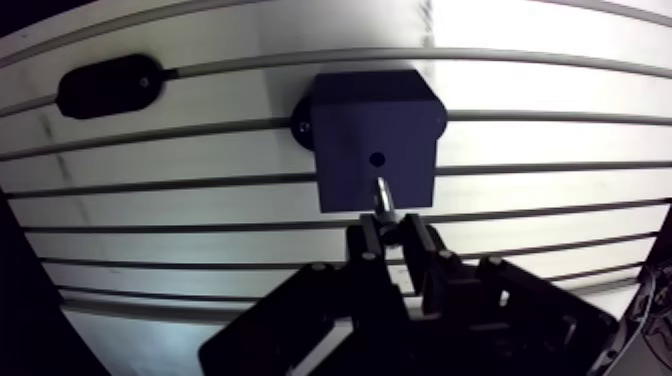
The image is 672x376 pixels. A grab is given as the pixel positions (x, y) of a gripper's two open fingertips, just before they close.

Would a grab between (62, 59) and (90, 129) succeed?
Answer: Yes

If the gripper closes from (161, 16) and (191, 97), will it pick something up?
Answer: No

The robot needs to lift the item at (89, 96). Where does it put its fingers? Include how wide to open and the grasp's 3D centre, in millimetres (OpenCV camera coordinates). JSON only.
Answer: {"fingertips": [[77, 55], [96, 126]], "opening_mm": 66, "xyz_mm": [-201, -86, 276]}

